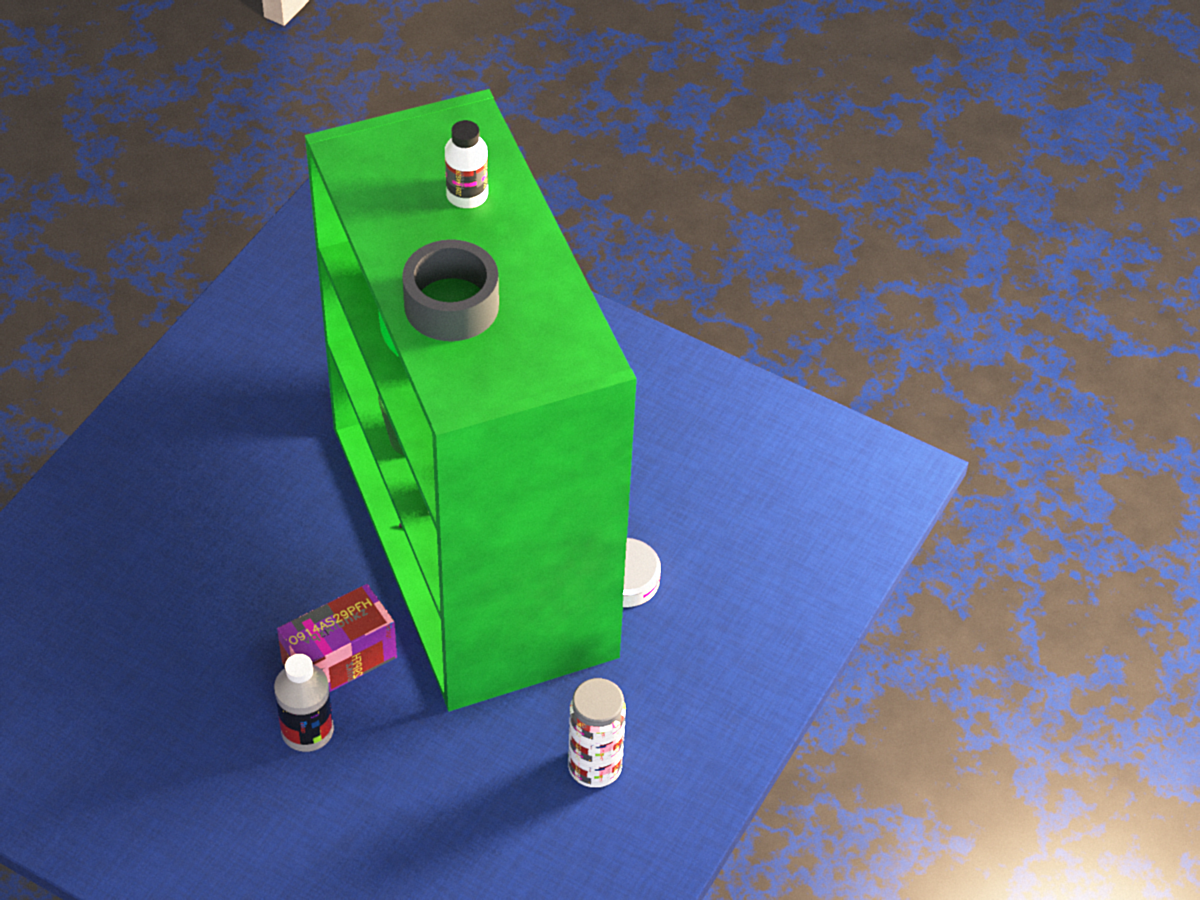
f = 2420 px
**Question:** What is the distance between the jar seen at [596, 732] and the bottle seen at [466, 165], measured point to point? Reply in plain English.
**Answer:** ~0.65 m

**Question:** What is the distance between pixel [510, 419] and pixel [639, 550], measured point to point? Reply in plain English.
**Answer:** ~0.54 m

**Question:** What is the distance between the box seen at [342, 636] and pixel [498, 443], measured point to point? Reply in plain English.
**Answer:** ~0.45 m

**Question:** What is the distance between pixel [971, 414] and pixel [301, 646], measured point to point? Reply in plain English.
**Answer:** ~1.56 m

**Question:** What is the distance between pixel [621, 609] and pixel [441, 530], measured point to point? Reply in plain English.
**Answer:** ~0.34 m

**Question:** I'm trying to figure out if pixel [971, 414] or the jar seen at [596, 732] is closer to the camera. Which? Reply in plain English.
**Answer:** That's the jar seen at [596, 732].

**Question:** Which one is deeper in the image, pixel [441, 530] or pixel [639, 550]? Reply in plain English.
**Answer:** It would be pixel [639, 550].

